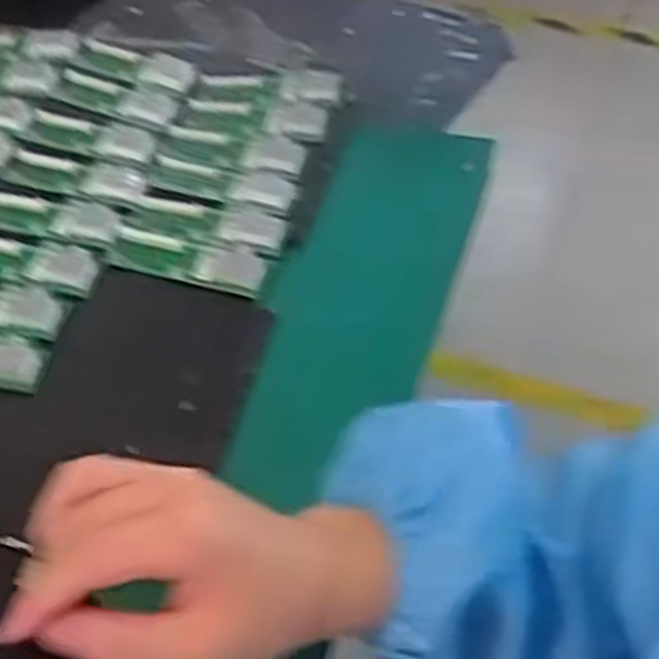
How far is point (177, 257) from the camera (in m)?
0.62
